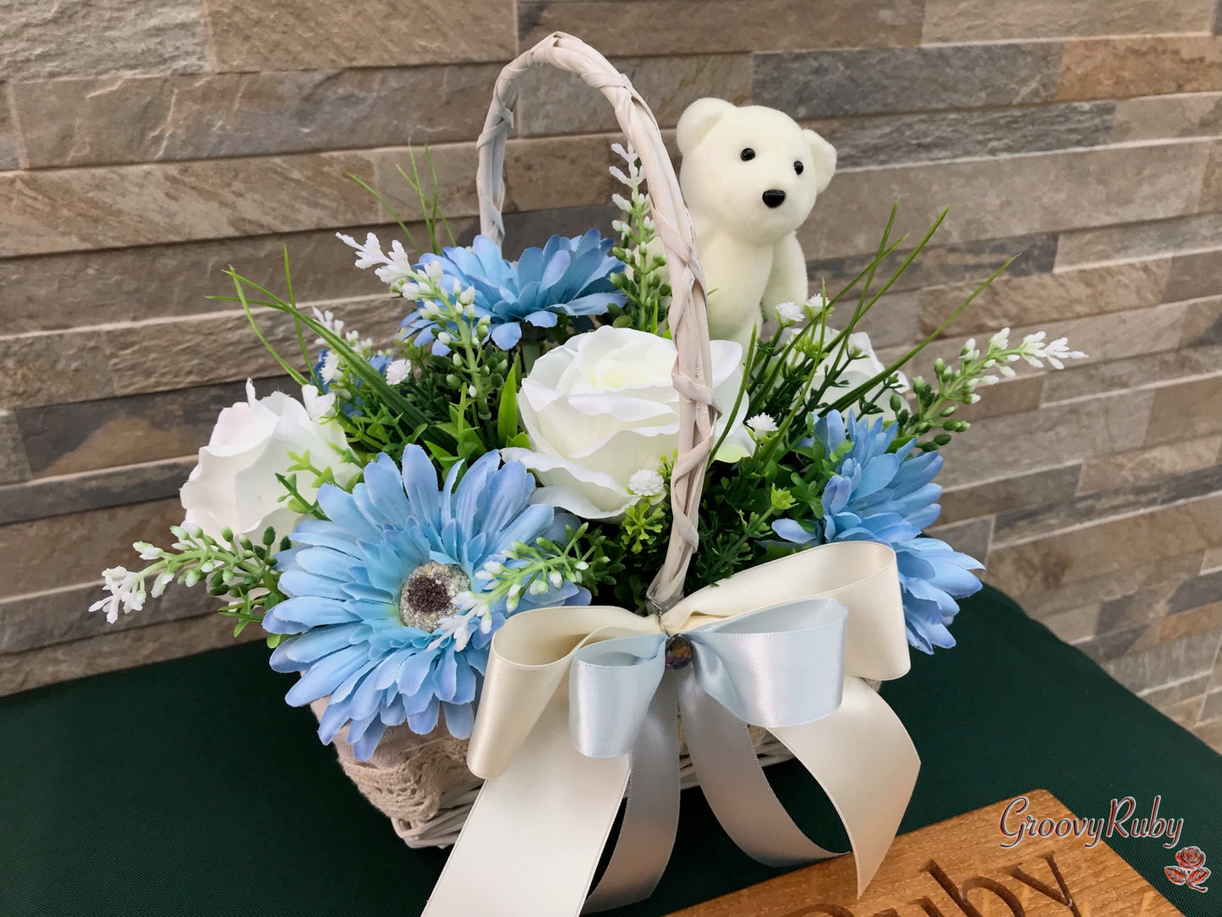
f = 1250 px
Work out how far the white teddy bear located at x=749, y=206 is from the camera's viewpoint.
49.2 centimetres.

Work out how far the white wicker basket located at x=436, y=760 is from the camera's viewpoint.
46.6 centimetres.

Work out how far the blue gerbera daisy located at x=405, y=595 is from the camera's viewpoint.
43.4 centimetres.

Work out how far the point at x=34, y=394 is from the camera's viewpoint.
58.9 centimetres.

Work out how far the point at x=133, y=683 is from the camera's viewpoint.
63.4 centimetres.

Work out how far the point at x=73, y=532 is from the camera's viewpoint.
62.3 centimetres.

